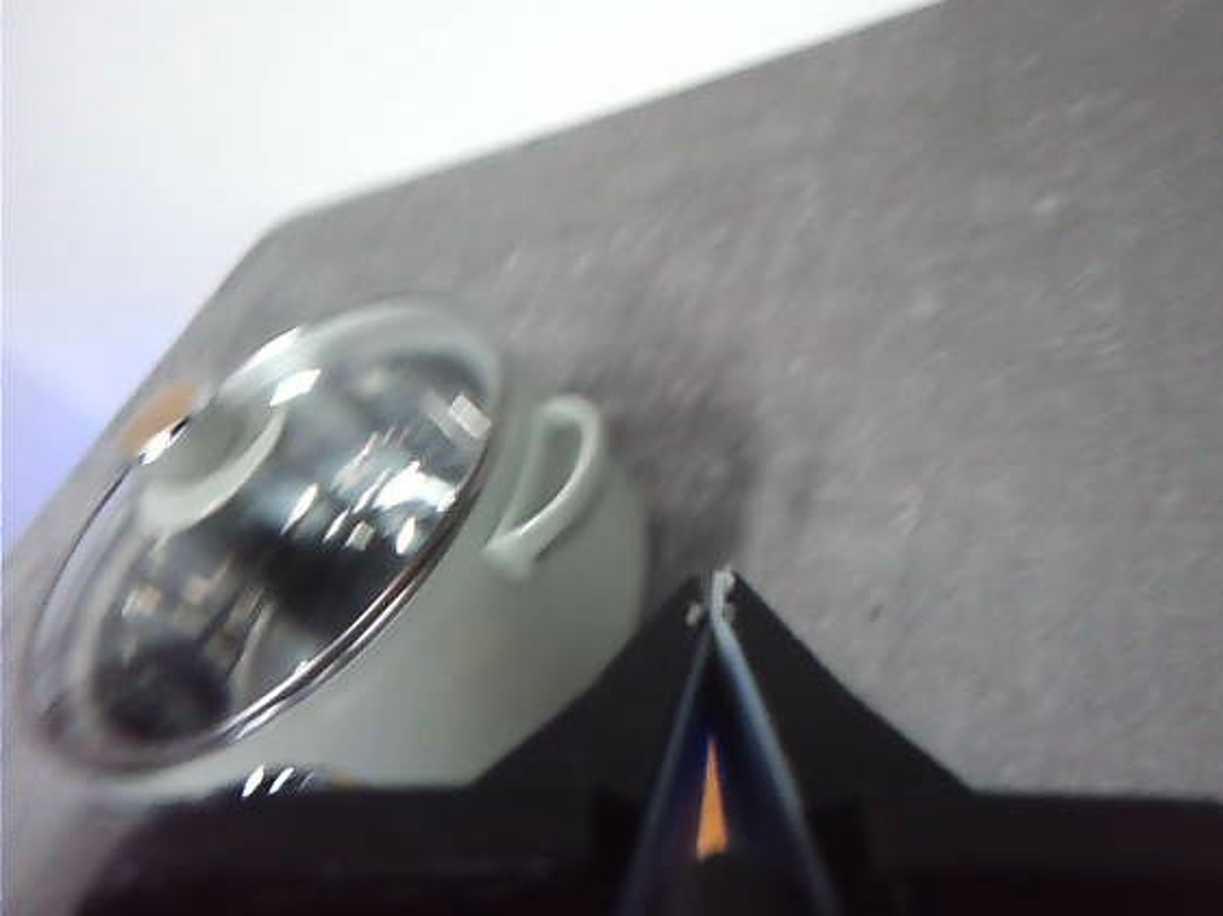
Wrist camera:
Calculate the distance from the pot at (x=360, y=566) to the lid at (x=277, y=516). Tell me briefly. They're about 1.8 inches apart.
How long is the lid at (x=277, y=516)? Tell me briefly. close to 8.7 inches
